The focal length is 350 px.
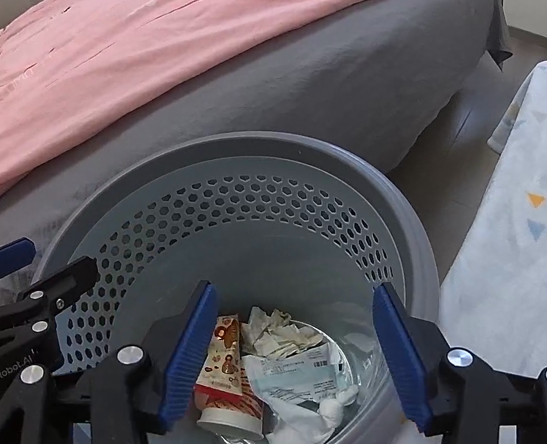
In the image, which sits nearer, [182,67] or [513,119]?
[182,67]

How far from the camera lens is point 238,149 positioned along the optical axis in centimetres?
28.0

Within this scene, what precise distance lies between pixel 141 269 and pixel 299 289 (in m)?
0.17

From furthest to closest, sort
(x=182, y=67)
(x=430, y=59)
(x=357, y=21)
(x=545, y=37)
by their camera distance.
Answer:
(x=545, y=37) > (x=430, y=59) > (x=357, y=21) > (x=182, y=67)

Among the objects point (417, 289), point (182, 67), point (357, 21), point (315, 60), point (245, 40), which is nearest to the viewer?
point (417, 289)

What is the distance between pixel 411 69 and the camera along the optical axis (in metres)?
0.51

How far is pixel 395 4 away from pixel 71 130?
51.9cm

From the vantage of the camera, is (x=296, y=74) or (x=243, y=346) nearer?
(x=296, y=74)

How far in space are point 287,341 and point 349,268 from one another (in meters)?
0.15

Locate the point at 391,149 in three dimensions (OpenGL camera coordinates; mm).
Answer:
(199, 121, -559)

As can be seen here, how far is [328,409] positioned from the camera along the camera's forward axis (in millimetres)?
333

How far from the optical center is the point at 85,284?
0.553ft

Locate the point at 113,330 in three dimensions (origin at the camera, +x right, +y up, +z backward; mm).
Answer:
(-142, -97, -275)

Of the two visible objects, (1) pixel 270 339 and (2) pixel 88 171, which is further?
(1) pixel 270 339

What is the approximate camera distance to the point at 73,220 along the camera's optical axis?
9.51 inches

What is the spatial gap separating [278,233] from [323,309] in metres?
0.11

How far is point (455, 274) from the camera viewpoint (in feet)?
0.60

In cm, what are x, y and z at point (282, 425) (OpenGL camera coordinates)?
(0.7, -21.1, -31.7)

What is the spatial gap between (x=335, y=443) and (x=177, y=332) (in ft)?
0.27

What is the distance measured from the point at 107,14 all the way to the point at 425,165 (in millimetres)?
865

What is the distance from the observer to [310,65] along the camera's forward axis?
0.37 meters

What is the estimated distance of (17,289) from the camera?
231mm

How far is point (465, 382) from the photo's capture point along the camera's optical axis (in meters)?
0.06
